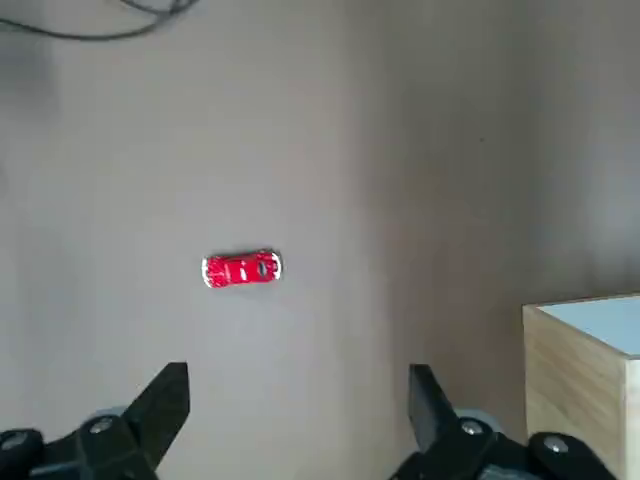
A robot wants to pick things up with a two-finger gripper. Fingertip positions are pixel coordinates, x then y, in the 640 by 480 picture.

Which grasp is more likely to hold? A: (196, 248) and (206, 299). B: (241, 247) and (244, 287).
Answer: B

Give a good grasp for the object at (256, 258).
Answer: [[239, 248], [244, 287]]

